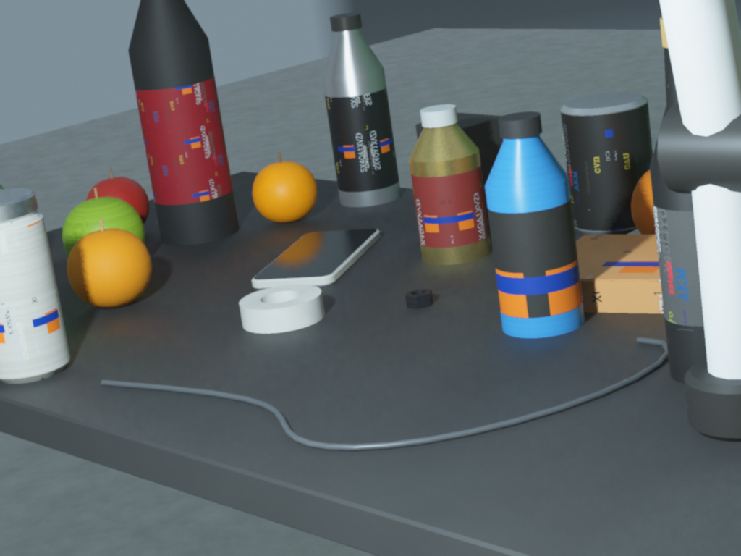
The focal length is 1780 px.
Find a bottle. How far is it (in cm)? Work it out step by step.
Position in the image: (449, 191)
Edge pixels: (437, 105), (457, 263)
Size in the image = √((457 − 437)² + (263 − 105)²) = 159 px
Real size ≈ 13.3 cm
Distance = focal length × real size ÷ size in the image = 1780 × 13.3 ÷ 159 = 148.9 cm
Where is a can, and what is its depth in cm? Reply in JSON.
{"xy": [606, 158], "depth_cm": 149.2}
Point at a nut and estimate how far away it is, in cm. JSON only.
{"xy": [419, 298], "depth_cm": 138.0}
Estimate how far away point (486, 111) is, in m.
5.622
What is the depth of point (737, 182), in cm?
99.2
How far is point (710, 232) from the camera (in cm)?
101.4
